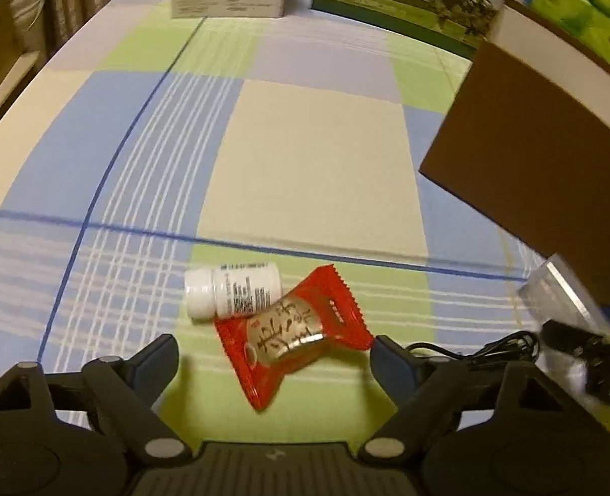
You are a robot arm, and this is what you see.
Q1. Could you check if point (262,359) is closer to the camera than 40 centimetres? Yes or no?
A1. Yes.

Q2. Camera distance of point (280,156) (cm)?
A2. 26 centimetres.

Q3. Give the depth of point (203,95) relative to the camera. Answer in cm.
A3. 28 centimetres.

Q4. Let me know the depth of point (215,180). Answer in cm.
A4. 24 centimetres.

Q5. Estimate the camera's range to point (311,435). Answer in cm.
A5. 17 centimetres.

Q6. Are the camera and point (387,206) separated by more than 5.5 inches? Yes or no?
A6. Yes.

